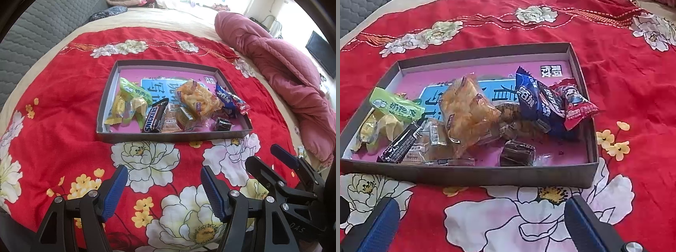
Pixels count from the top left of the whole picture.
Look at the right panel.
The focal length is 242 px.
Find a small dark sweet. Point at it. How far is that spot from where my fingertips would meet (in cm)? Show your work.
Where the fingertips would meet: pixel (485, 200), depth ≈ 12.9 cm
Small dark sweet: pixel (518, 152), depth ≈ 21.3 cm
Forward = object depth − fingertip depth = 21.3 − 12.9 = 8.4 cm
Right of the fingertips ≈ 3.0 cm
Down from the fingertips ≈ -1.9 cm
Total distance = √(forward² + right² + down²) = √(8.4² + 3.0² + (-1.9)²) = 9.1 cm
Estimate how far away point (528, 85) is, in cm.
24.2
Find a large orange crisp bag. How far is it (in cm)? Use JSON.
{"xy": [469, 106], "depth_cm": 21.9}
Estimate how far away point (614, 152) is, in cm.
22.1
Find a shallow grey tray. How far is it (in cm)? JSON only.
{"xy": [463, 173], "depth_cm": 21.5}
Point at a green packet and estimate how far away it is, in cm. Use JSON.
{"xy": [396, 104], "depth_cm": 30.4}
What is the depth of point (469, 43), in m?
0.437
